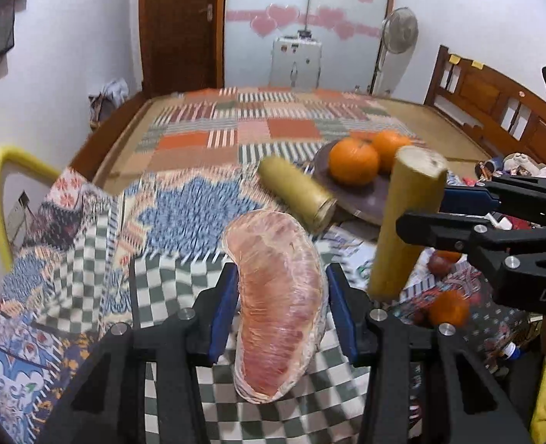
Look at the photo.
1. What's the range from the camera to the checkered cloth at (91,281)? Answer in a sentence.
In this image, the depth of the checkered cloth at (91,281) is roughly 20.1 centimetres.
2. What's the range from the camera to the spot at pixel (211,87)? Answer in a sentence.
In this image, the depth of the spot at pixel (211,87) is roughly 226.9 centimetres.
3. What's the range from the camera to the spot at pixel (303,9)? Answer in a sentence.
In this image, the depth of the spot at pixel (303,9) is roughly 136.7 centimetres.
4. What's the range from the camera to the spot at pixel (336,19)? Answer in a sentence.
In this image, the depth of the spot at pixel (336,19) is roughly 143.4 centimetres.
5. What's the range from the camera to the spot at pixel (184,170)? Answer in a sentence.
In this image, the depth of the spot at pixel (184,170) is roughly 31.5 centimetres.
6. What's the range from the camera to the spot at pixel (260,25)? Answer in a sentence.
In this image, the depth of the spot at pixel (260,25) is roughly 145.6 centimetres.
